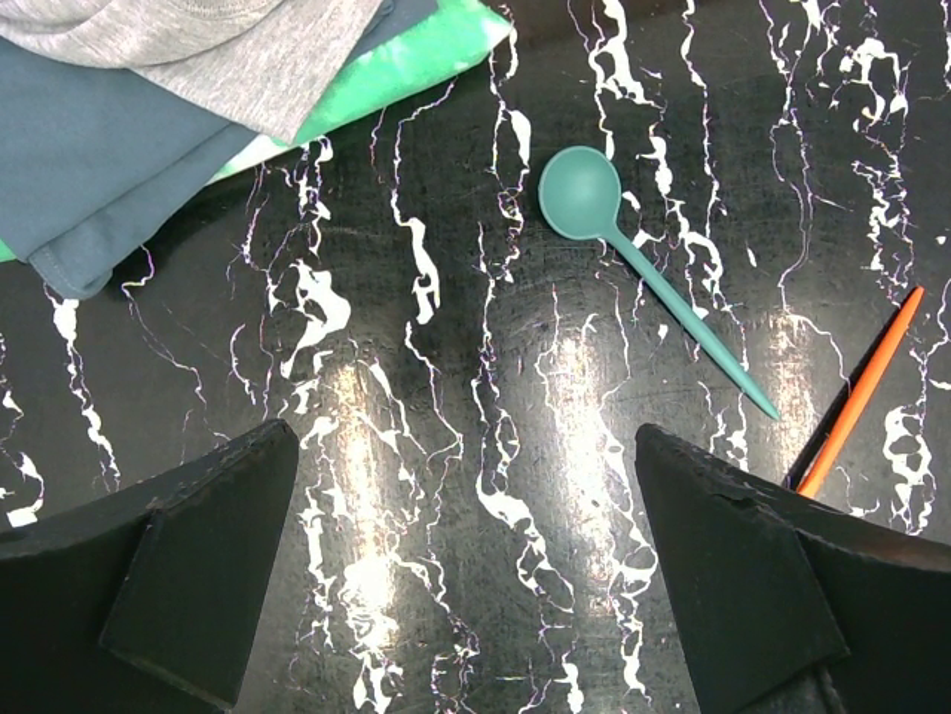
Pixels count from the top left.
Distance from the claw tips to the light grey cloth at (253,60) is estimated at 18.7 centimeters.
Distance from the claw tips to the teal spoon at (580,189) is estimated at 17.2 centimeters.
